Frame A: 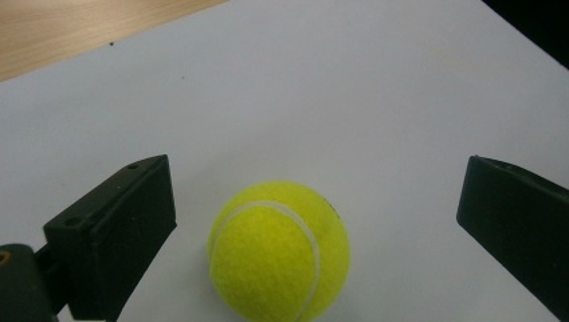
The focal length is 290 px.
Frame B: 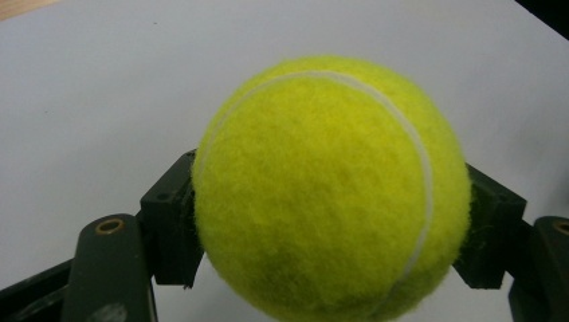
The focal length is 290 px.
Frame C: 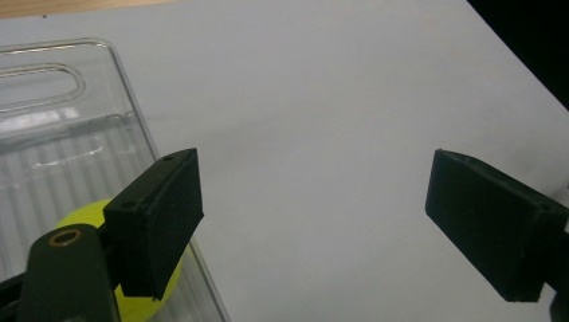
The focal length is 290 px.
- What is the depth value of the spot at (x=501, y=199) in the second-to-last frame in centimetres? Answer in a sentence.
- The spot at (x=501, y=199) in the second-to-last frame sits about 7 centimeters away.
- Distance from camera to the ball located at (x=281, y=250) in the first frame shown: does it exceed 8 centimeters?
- Yes.
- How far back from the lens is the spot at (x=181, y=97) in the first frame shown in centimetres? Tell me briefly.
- About 20 centimeters from the camera.
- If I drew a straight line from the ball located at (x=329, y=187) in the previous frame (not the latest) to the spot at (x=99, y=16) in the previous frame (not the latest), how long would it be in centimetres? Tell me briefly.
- Roughly 25 centimeters.
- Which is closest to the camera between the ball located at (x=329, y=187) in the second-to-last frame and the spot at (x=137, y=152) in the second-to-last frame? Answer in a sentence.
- The ball located at (x=329, y=187) in the second-to-last frame is in front.
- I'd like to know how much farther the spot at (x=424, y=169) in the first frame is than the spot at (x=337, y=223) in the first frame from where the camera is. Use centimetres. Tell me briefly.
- About 10 centimeters further away.
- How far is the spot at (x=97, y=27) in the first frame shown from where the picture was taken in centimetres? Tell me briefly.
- 21 centimeters.
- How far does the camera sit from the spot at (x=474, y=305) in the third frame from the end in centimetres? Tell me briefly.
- Maybe 19 centimeters.
